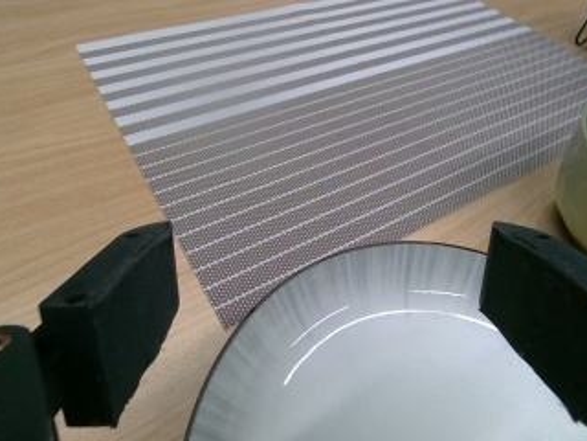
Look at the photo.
> Now determine: the spot at pixel x=576, y=190 or the plate at x=398, y=377, which is farther from the camera?
[1] the plate at x=398, y=377
[2] the spot at pixel x=576, y=190
[2] the spot at pixel x=576, y=190
> For my depth test, please say which of the spot at pixel x=41, y=258 and the spot at pixel x=13, y=59 is the farther object.
[1] the spot at pixel x=13, y=59
[2] the spot at pixel x=41, y=258
[1] the spot at pixel x=13, y=59
> Compare the depth of the spot at pixel x=316, y=184 and the spot at pixel x=437, y=258; which is closer to the camera?
[1] the spot at pixel x=316, y=184
[2] the spot at pixel x=437, y=258
[2] the spot at pixel x=437, y=258
> Work out how far the spot at pixel x=65, y=135 is from the camera's viewpoint.
[1] 1222 mm
[2] 272 mm
[3] 2589 mm
[4] 577 mm
[2] 272 mm
> Distance between the spot at pixel x=13, y=59 and the plate at x=398, y=377 please
[1] 172 mm
[2] 818 mm
[3] 375 mm
[3] 375 mm
